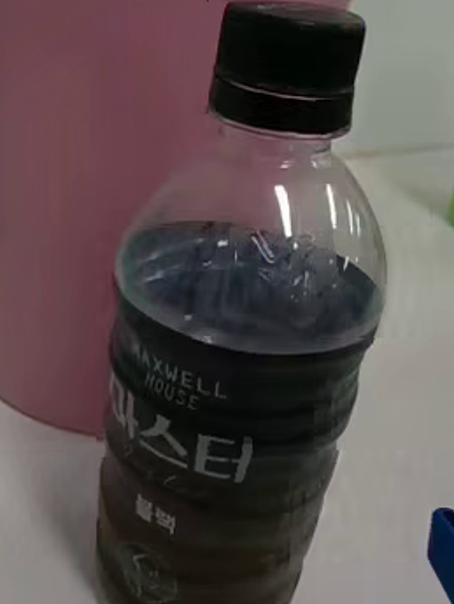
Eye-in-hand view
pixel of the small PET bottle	<235, 338>
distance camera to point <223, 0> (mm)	209
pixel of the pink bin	<135, 76>
